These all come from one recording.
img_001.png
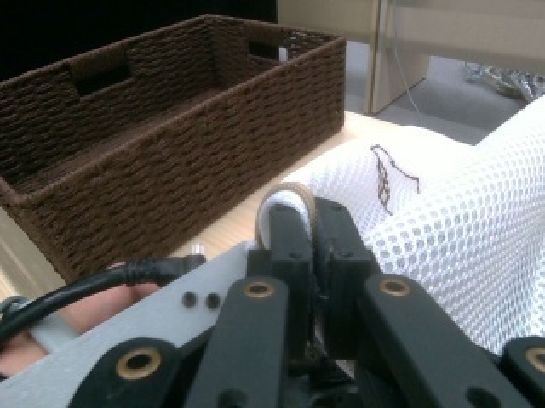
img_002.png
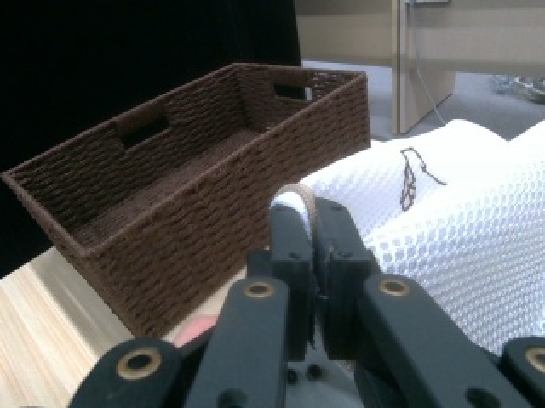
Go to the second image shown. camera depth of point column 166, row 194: 53.5 cm
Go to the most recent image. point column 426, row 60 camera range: 145.9 cm
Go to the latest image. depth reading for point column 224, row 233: 36.0 cm
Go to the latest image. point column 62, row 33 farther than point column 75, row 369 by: 35.8 cm
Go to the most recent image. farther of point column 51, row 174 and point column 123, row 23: point column 123, row 23
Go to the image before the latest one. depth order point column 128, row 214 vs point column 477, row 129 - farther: point column 477, row 129
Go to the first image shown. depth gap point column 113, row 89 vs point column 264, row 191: 8.3 cm
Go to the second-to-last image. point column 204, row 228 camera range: 37.1 cm
